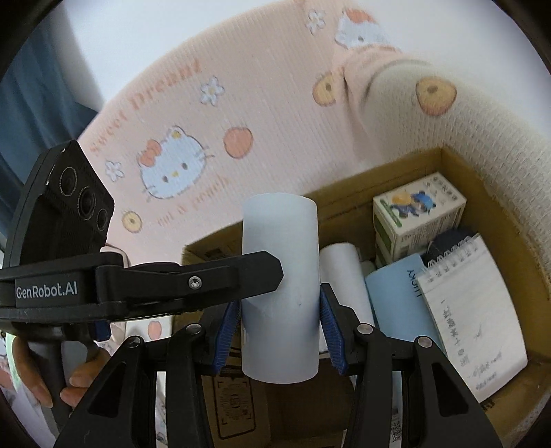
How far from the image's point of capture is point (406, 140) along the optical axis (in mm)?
211

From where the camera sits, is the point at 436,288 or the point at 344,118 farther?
the point at 344,118

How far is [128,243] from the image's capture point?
51.4 centimetres

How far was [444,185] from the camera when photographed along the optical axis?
14.7cm

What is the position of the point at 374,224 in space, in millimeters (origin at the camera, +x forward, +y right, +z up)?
(197, 98, 9)

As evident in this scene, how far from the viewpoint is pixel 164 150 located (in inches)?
15.76

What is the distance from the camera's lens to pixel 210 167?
43.6 cm

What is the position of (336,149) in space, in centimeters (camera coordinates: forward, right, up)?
(39.4, 12.3, 16.9)

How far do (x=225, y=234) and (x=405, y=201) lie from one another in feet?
0.564

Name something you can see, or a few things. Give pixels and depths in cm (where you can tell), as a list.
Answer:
- spiral notepad [472, 310]
- box [471, 198]
- small printed carton [418, 214]: 14.5 cm
- blue curtain [38, 114]
- light blue book [396, 303]: 14.7 cm
- pink Hello Kitty bedspread [193, 145]: 40.6 cm

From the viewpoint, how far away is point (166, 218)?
0.481 meters

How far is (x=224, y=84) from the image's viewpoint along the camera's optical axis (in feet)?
1.085

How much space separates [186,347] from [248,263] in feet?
0.152

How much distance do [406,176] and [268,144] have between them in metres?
0.306

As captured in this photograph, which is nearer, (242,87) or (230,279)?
(230,279)

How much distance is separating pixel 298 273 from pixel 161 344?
0.245 ft

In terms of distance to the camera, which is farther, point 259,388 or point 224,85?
point 224,85

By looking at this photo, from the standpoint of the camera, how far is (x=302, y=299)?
10.5cm
